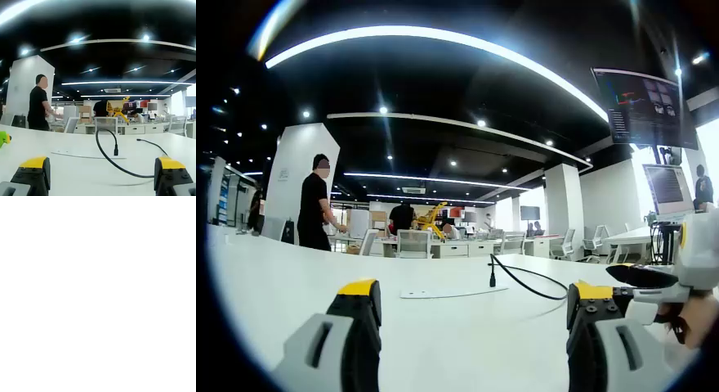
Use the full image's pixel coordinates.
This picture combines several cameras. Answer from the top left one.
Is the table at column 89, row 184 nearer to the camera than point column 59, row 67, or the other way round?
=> I'd say the table at column 89, row 184.
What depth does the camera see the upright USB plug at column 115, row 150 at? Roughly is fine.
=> Estimated at 42cm.
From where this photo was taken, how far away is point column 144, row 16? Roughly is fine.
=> The camera is 207cm from point column 144, row 16.
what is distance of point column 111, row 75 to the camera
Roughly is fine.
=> 535cm or so.
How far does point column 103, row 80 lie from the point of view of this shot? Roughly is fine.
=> I'd estimate 546cm.
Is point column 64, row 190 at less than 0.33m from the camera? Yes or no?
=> yes
